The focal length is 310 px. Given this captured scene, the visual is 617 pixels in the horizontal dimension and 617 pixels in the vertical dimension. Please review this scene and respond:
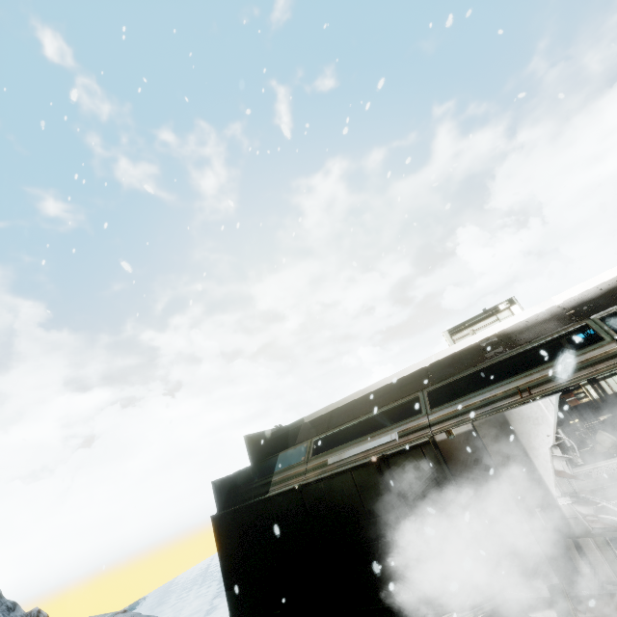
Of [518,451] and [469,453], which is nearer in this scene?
[518,451]

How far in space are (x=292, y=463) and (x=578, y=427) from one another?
9.25 meters

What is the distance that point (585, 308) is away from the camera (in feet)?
22.9

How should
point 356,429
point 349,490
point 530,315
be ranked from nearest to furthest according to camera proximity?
point 349,490
point 530,315
point 356,429

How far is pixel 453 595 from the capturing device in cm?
560

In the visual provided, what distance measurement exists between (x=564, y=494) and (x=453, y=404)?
7.26 feet

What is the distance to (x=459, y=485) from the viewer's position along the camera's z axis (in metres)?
6.03

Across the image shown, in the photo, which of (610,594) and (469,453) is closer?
(610,594)

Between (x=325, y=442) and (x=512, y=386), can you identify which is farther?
(x=325, y=442)

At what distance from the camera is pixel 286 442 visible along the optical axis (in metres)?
11.0

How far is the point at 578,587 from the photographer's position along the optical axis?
4.57 meters

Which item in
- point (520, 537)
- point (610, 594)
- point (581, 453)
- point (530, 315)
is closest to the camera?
point (610, 594)

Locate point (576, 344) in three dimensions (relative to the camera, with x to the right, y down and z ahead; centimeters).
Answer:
(1074, 145, 1234)

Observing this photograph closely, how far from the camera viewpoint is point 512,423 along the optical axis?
5203 millimetres

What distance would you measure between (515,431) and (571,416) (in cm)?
724

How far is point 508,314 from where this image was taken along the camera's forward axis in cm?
1068

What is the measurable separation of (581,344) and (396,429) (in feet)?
33.1

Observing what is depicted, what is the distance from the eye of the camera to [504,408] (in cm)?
576

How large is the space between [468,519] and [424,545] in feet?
3.43

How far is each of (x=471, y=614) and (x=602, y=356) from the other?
4.79 meters

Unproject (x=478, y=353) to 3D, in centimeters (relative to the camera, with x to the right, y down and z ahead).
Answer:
(449, 118, 813)

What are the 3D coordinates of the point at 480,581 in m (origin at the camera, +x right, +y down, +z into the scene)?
(3.02, 4.79, 5.41)

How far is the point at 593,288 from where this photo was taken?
732 centimetres
